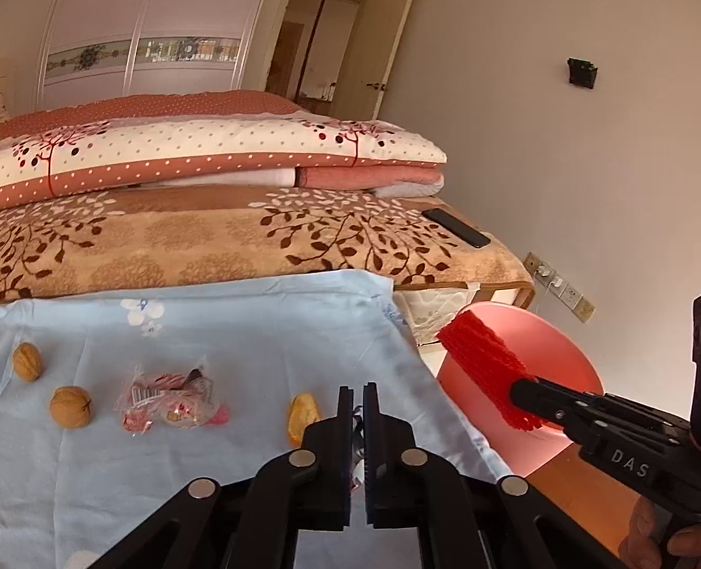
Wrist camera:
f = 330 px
Q1. Quick one: the black phone at (454,227) nearer the lens than the blue cloth at (227,327)? Answer in JSON.
A1. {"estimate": false}

Q2. distance from camera to the folded quilt at (187,154)? In mm, please. Answer in JSON.
A2. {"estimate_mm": 485}

Q3. Is it pixel (211,341) or the brown leaf blanket at (198,233) that's closer to the camera? Answer in JSON.
A3. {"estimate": "pixel (211,341)"}

Q4. 600 mm: is pixel (420,403) farther than that from the camera? Answer in JSON.
A4. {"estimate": false}

Q5. Tell me the distance from the viewpoint to pixel (458,308). In mm, please. Answer in JSON.
A5. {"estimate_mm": 631}

